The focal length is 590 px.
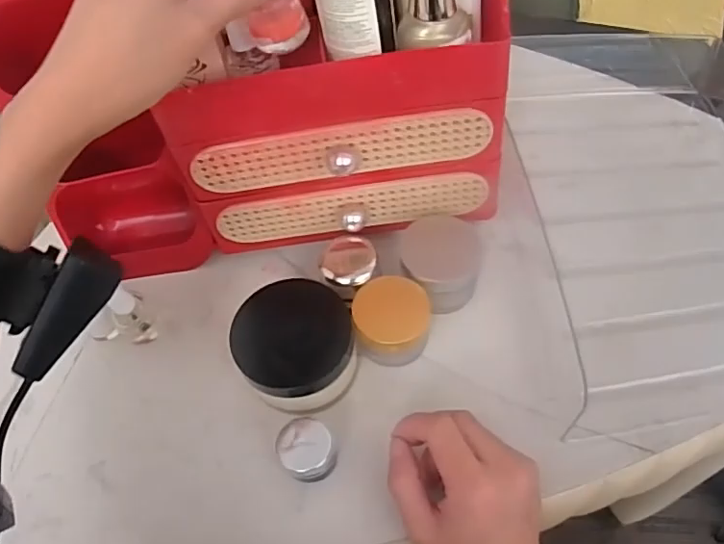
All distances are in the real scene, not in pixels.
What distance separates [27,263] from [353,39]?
0.672ft

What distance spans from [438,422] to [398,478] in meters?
0.041

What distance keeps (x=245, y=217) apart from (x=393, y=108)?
0.439 feet

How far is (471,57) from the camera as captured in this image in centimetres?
32.1

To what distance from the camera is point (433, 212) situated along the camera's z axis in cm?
41.5

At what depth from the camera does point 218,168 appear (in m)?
0.367

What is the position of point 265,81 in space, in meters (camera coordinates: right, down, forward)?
(-0.054, -0.110, 0.326)

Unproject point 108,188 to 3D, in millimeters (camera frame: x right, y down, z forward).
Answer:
(-208, -71, 453)

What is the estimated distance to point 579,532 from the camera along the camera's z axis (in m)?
0.967

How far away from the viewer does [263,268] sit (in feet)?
1.477

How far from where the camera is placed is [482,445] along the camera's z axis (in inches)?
12.18

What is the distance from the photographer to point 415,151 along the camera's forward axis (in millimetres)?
368

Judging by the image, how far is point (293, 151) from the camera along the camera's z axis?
0.361 meters

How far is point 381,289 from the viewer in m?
0.385

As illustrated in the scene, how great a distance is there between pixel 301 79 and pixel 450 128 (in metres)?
0.097

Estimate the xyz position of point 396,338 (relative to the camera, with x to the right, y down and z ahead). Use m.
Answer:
(0.022, 0.042, 0.371)
